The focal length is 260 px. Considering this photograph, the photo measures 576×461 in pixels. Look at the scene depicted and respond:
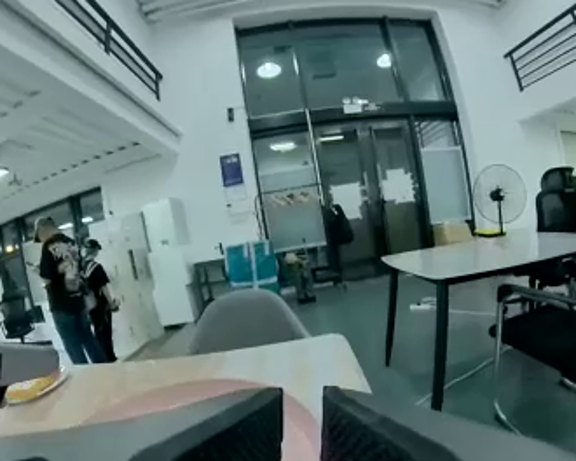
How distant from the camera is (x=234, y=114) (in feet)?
12.036

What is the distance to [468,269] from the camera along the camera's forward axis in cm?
82.8

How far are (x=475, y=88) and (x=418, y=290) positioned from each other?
11.587ft

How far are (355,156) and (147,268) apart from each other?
331.0 cm

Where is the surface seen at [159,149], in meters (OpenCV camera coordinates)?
(-1.725, -1.114, 3.377)

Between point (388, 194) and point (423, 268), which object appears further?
point (388, 194)

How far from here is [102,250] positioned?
10.377 feet

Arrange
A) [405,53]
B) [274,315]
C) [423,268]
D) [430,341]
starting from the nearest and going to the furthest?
[274,315], [423,268], [430,341], [405,53]

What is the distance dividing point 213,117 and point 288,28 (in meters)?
2.098

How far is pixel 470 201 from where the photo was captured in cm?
386.0

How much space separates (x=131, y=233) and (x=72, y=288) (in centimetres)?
143.2

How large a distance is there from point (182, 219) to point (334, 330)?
250.8cm

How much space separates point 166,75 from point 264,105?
1.594 meters

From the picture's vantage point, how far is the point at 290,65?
13.030 ft

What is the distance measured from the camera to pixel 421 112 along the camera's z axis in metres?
3.840

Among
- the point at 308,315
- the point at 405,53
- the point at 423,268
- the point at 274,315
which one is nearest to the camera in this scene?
the point at 274,315

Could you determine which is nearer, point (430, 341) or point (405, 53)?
point (430, 341)

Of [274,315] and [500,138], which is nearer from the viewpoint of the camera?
[274,315]

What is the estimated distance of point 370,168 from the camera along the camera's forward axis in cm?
388.9

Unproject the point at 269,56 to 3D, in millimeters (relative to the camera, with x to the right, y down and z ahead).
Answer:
(-321, -2835, 3978)

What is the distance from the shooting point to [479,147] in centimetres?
352.0

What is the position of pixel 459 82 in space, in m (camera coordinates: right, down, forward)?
(2.733, -2.477, 3.585)

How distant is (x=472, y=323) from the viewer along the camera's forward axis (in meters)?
1.722
